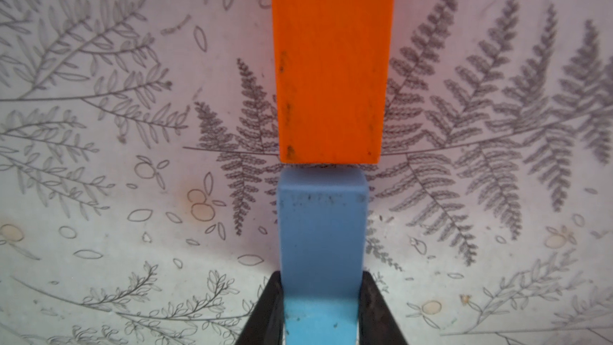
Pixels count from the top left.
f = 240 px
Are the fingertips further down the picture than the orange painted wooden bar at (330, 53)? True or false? true
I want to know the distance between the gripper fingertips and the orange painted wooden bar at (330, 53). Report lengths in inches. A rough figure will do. 3 in
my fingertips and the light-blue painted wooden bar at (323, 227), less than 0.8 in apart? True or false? false
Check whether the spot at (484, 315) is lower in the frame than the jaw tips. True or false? true
